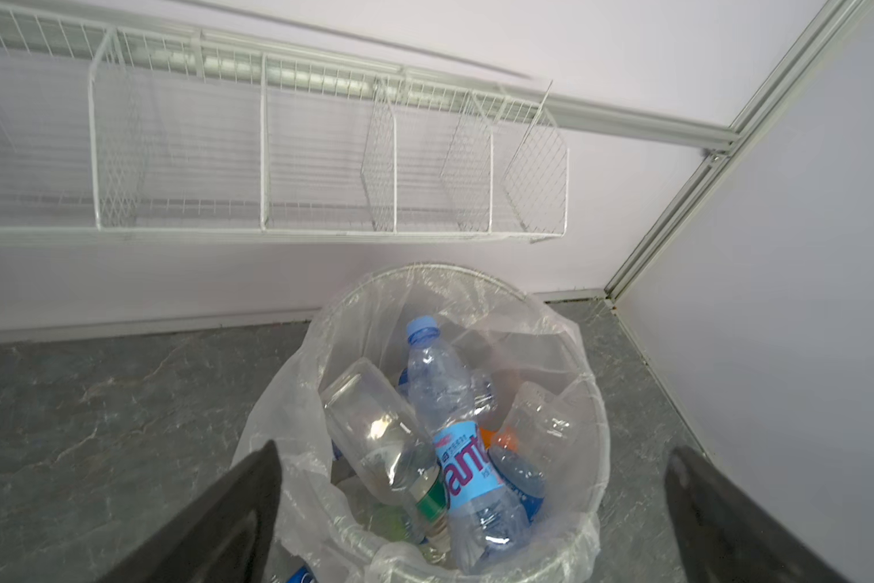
(1) Which sideways direction is away from the large bottle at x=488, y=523 for the gripper, left or right?
Solution: left
(2) Considering the location of the large bottle at x=488, y=523, what displacement along the camera's left/right, up/down and forward/back would the light-blue label at x=465, y=466 need to reach it?
Solution: right by 1.6 cm, down by 3.3 cm, back by 1.0 cm
